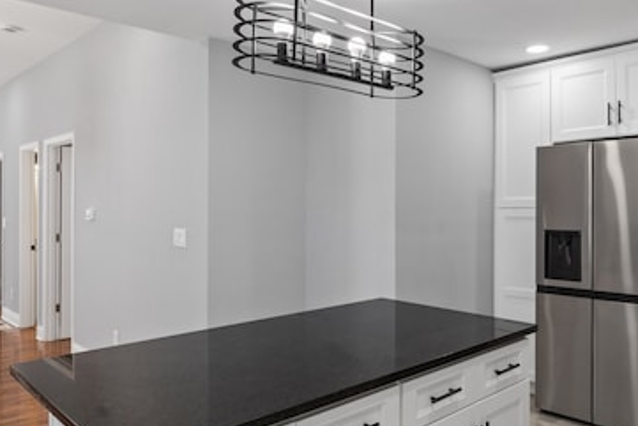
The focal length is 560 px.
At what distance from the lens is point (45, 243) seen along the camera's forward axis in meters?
6.29

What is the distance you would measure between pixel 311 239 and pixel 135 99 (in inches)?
69.4

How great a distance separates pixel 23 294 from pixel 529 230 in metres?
5.62

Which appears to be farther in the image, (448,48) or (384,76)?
(448,48)

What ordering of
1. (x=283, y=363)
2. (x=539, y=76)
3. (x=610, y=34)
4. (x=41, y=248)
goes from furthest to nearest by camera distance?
(x=41, y=248) → (x=539, y=76) → (x=610, y=34) → (x=283, y=363)

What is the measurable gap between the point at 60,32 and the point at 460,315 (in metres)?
4.61

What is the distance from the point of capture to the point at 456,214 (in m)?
3.94

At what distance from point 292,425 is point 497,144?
3.22 m

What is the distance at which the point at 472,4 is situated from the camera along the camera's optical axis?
2.86 metres

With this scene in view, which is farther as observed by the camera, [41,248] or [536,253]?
[41,248]

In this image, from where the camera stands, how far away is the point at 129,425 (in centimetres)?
138

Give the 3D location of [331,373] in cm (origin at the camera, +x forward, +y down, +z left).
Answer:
(170, 48, -4)

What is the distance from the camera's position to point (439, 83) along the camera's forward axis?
378cm

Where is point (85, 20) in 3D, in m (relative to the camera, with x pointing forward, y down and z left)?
(5.00, -1.63, 1.92)

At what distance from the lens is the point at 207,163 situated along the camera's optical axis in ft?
12.1

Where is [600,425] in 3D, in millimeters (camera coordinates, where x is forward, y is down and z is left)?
(3318, 1320, -1748)

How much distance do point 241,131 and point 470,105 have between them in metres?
1.66

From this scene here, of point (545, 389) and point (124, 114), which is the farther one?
point (124, 114)

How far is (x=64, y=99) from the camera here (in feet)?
19.2

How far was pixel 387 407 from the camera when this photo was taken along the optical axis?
1703 millimetres

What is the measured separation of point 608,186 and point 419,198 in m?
1.20

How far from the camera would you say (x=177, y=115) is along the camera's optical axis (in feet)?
13.2

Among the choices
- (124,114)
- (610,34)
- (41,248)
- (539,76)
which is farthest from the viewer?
(41,248)
